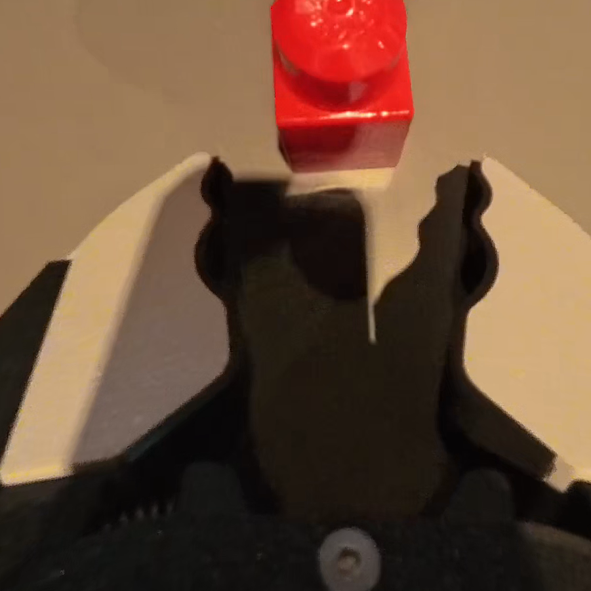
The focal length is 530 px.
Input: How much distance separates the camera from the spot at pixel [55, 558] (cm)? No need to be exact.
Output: That's 6cm.
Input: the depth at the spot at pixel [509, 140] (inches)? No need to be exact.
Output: 6in, roughly.
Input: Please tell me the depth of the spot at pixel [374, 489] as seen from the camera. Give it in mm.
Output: It's roughly 146mm from the lens.
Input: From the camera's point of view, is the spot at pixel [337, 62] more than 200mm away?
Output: no
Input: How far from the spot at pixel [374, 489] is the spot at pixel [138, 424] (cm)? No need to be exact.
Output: Straight line: 9cm.
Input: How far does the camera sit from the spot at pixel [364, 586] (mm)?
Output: It's about 56mm away.
